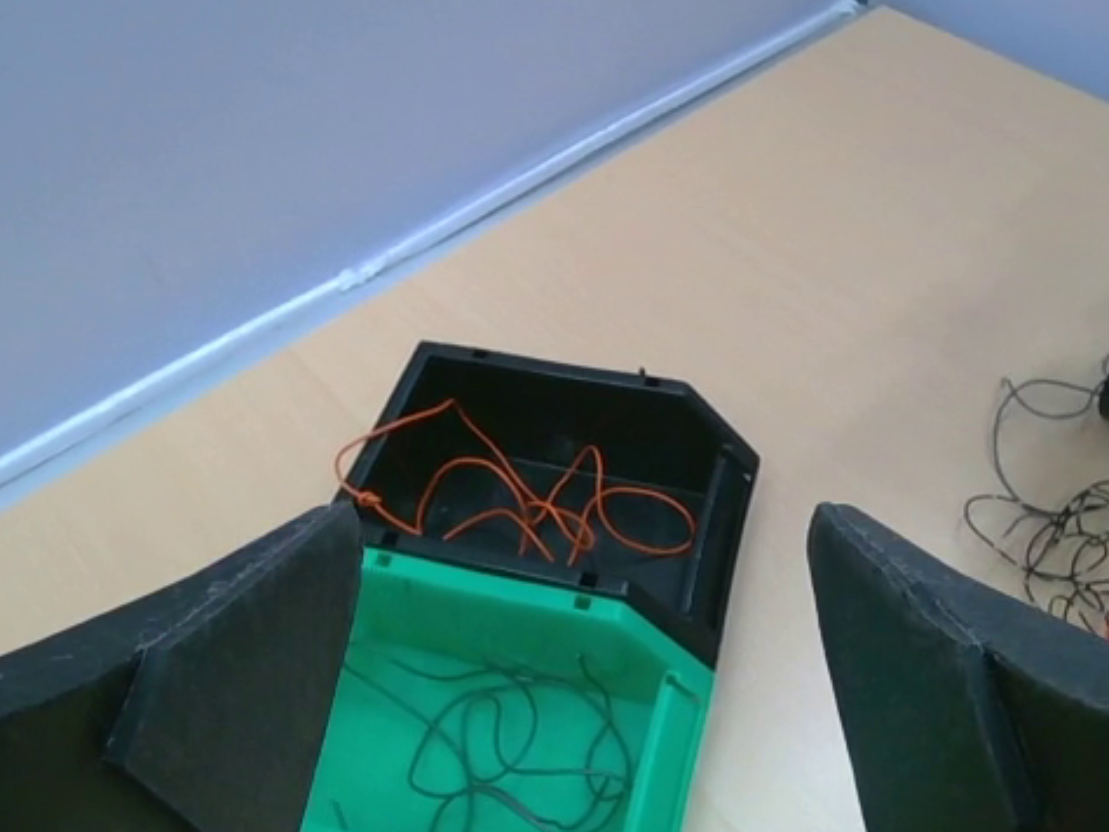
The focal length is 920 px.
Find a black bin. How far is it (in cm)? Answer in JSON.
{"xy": [662, 441], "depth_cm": 46.5}
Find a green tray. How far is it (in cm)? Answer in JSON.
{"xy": [509, 748], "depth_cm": 40.7}
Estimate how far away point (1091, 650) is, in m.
0.086
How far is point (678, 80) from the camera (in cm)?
73.9
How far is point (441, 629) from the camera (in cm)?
41.1
